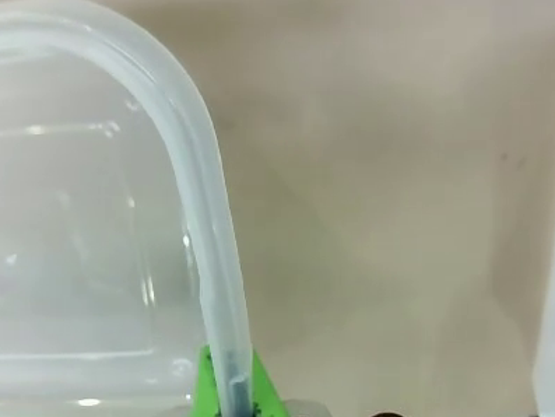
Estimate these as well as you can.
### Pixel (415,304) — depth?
Approx. 0.219 m

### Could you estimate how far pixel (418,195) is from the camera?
Approx. 0.198 m

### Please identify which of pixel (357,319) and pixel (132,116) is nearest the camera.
Pixel (132,116)

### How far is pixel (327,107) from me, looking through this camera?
Approx. 0.184 m

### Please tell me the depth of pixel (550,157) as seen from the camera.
Approx. 0.189 m

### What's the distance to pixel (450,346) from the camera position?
Approx. 0.229 m

